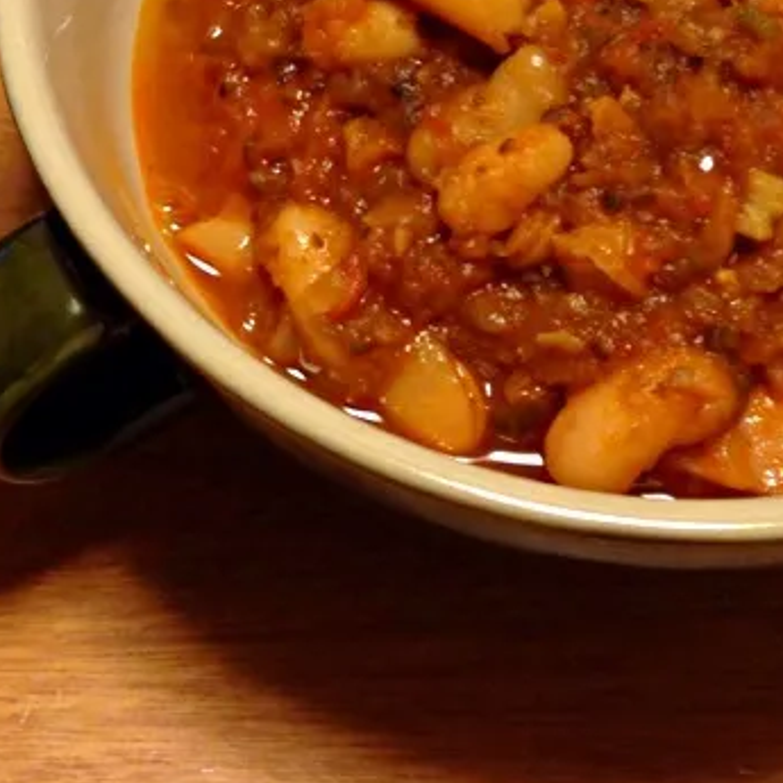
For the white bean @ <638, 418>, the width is 0.011 m.
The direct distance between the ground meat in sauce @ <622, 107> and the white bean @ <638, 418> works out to 0.038 m.
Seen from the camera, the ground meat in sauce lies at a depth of 0.346 m.
